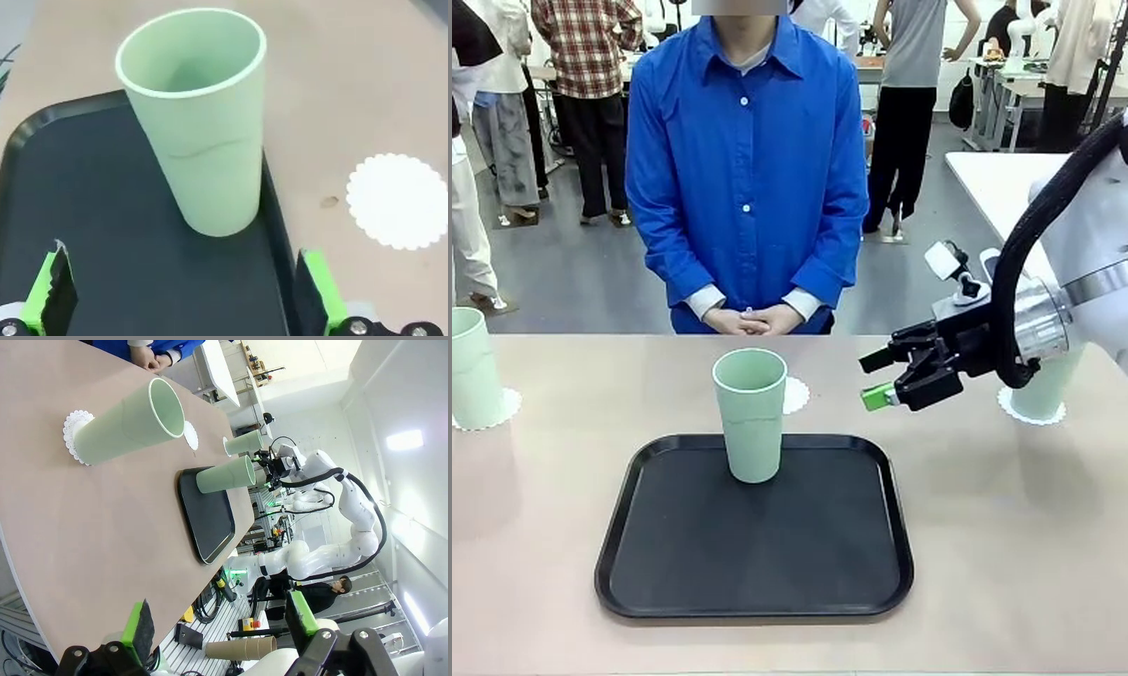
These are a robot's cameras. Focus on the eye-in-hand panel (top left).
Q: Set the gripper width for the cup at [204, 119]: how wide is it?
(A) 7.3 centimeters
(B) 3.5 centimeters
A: (A)
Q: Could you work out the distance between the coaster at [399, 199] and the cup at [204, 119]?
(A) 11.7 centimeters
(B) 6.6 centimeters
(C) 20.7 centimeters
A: (C)
